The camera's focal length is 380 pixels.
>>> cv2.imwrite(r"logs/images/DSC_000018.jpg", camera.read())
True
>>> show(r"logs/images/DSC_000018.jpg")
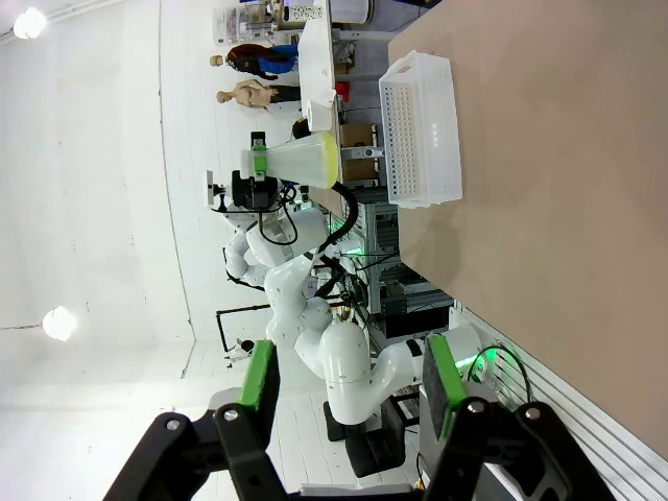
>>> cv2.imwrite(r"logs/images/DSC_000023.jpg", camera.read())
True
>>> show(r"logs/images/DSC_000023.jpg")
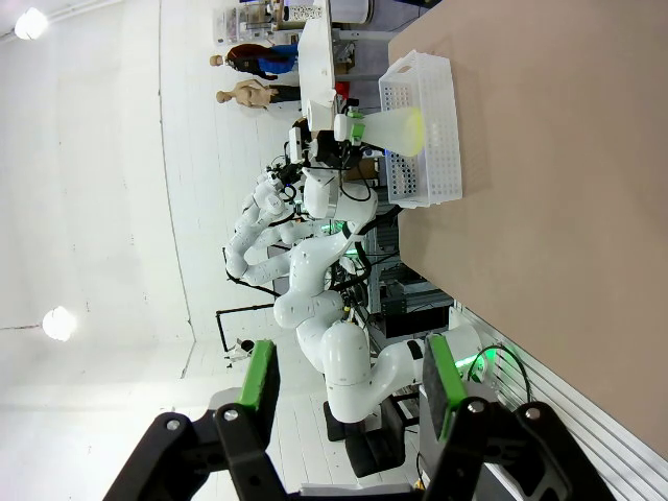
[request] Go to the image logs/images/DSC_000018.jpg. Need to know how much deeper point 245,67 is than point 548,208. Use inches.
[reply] 131.0
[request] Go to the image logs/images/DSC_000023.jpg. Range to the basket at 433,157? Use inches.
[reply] 26.2
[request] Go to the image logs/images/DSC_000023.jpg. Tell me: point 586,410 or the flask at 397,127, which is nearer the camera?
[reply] point 586,410
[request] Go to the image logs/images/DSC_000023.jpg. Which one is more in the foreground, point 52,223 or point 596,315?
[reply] point 596,315
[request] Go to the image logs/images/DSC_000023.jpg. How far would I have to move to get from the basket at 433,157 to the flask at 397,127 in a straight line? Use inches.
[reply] 4.7
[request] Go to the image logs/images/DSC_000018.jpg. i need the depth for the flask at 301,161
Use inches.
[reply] 26.1
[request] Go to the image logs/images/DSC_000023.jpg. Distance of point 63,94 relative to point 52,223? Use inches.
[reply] 66.9
